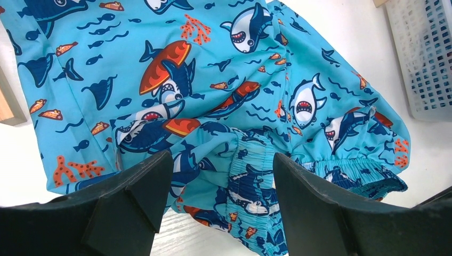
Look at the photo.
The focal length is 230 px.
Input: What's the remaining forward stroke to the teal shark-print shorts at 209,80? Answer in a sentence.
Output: For the fingertips to be even with the teal shark-print shorts at 209,80, the arm must advance 13.2 cm.
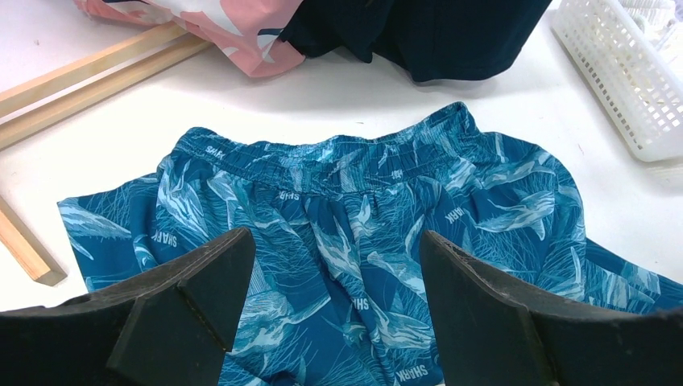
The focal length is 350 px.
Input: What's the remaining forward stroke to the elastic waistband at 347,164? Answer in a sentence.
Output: For the fingertips to be even with the elastic waistband at 347,164, the arm must advance 15.3 cm.
